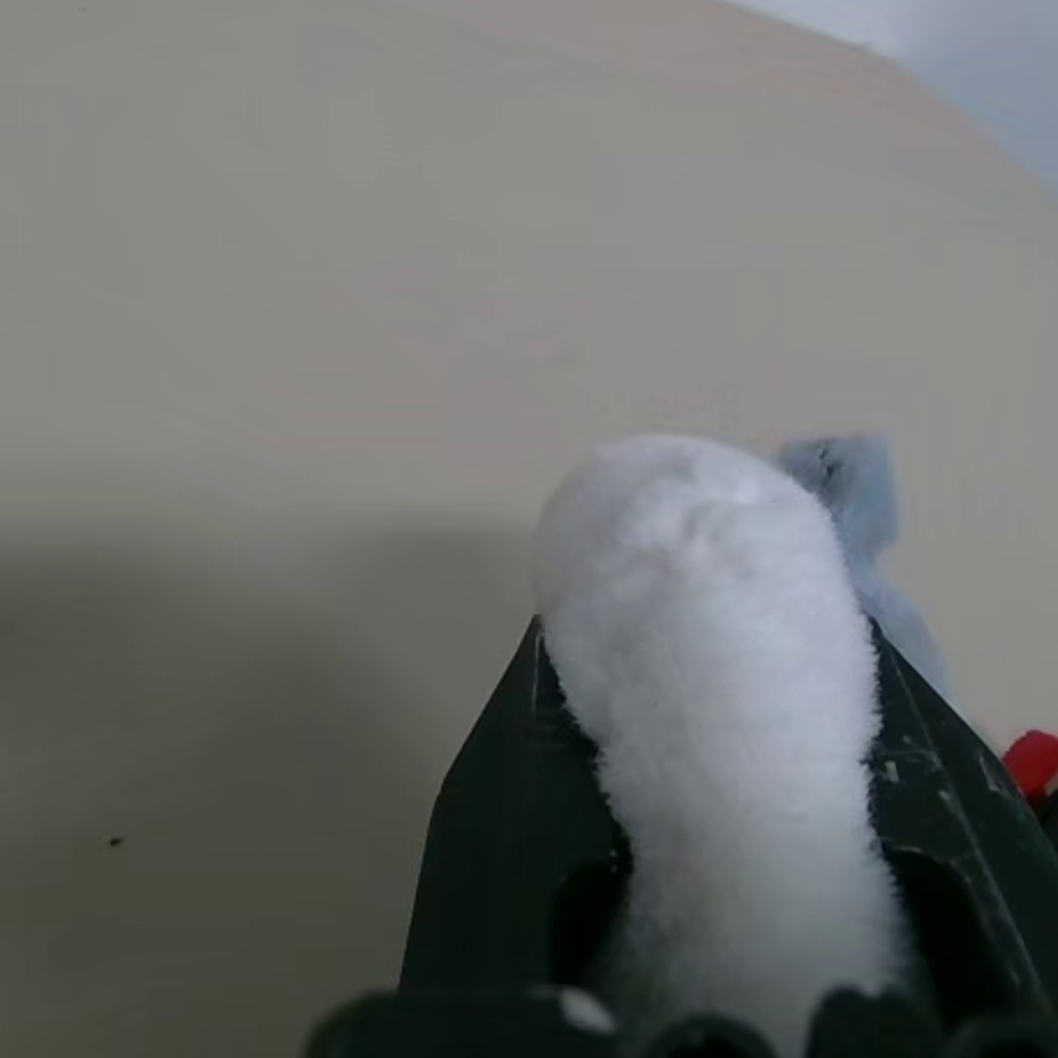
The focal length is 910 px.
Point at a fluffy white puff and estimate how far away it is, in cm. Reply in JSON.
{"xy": [708, 631], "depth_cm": 6.3}
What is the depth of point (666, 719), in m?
0.06
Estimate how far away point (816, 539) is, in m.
0.07
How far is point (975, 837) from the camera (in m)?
0.06
